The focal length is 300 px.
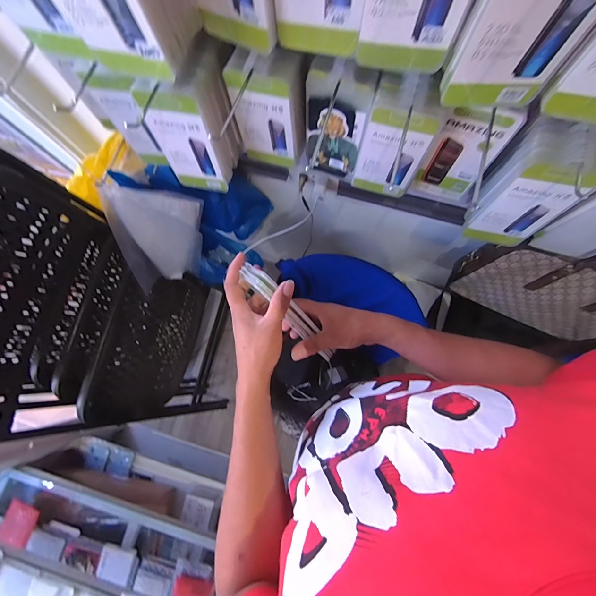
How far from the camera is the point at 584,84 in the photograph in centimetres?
26.6

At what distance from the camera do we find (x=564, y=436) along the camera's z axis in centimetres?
19.1

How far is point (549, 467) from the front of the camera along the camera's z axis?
0.18m

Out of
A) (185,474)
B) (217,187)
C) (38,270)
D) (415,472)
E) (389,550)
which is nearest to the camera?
(389,550)

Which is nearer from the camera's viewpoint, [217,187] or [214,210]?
[217,187]

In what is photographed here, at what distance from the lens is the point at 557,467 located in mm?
175

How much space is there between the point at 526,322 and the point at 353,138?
2.276 ft

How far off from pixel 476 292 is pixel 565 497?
0.69m

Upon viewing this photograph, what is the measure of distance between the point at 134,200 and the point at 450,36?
0.59 m

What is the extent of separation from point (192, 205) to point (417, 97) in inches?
20.05

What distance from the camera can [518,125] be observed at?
0.36 meters

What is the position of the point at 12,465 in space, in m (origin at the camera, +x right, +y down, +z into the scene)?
(-0.841, 0.493, 0.874)

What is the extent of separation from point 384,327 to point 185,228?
1.704 feet

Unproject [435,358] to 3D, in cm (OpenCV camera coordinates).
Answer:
(19.1, 8.4, 41.2)

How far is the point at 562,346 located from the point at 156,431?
1.55 metres

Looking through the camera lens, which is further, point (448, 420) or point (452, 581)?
point (448, 420)

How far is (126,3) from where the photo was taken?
252 mm

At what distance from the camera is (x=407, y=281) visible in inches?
44.28

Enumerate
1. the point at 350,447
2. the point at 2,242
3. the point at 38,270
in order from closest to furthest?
1. the point at 350,447
2. the point at 2,242
3. the point at 38,270

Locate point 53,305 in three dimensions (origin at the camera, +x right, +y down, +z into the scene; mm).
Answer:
(-580, 17, 703)

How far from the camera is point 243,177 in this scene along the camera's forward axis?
764 millimetres

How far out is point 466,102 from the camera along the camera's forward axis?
1.130 feet

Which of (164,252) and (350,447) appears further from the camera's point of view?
(164,252)
